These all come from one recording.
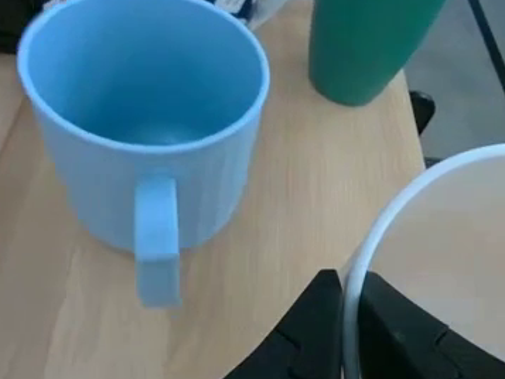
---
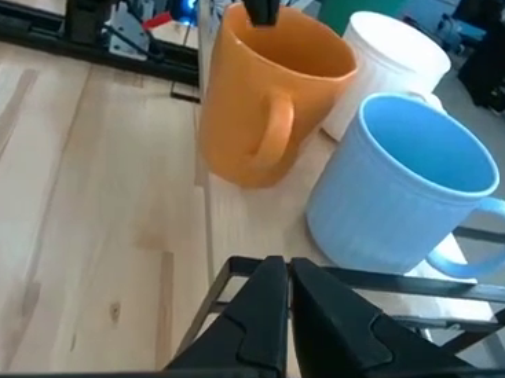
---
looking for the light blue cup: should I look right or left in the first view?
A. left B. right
A.
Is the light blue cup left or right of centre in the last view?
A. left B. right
B.
